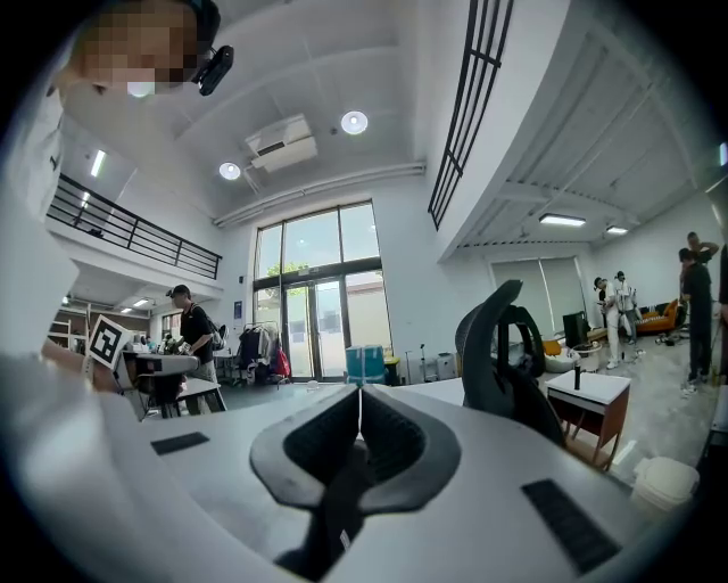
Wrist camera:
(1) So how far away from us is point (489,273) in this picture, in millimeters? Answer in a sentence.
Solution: Along the camera's viewing axis, point (489,273) is 3044 mm out.
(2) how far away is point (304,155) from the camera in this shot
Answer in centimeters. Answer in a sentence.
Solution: In camera coordinates, point (304,155) has a depth of 295.2 cm.
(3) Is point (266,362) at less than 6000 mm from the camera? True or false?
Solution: True.
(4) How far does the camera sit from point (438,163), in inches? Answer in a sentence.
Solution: From where the picture was taken, point (438,163) is about 101.2 in away.
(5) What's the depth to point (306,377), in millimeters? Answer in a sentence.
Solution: The z-distance from the camera to point (306,377) is 3460 mm.
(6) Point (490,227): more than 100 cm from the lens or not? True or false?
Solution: True.
